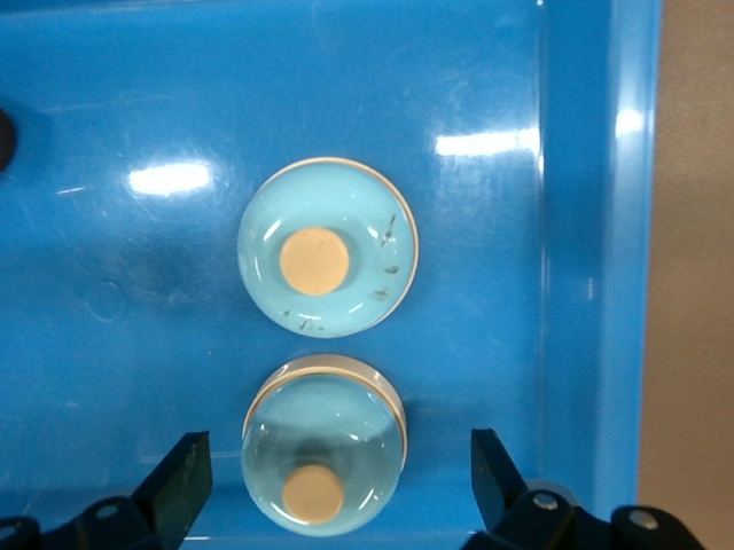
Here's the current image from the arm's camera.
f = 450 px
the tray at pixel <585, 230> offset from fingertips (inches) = right: 3; up: 3; back: 0
